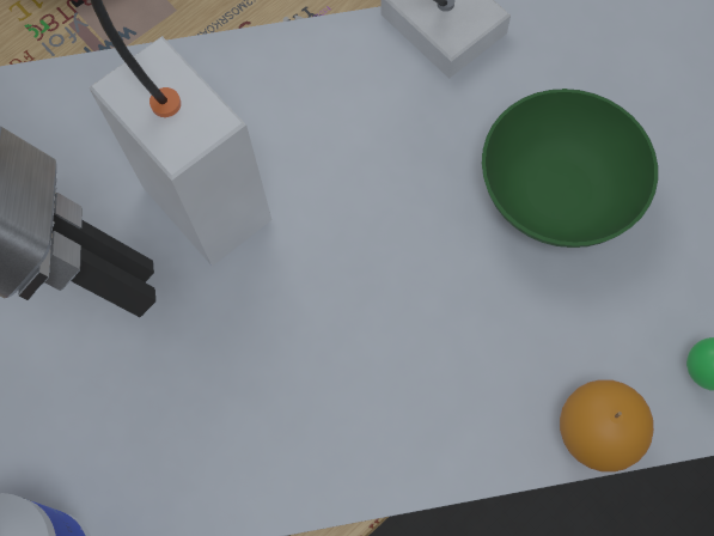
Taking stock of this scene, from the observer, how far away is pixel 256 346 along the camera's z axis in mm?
712

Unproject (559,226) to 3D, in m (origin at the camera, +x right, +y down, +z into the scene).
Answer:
(0.163, -0.033, 0.737)

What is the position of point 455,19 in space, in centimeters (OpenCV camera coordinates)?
(8.4, -21.1, 78.2)

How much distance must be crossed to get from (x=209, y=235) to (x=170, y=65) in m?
0.132

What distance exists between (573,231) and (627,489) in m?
0.708

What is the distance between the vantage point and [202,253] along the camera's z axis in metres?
0.726

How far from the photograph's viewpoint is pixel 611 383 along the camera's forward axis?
64.5 centimetres

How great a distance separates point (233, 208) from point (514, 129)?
0.783ft

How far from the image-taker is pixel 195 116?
608 millimetres

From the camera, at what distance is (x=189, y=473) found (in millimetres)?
678

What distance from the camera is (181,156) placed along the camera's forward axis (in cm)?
59.7

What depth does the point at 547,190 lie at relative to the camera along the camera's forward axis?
750 millimetres

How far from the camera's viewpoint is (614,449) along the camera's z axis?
623 mm
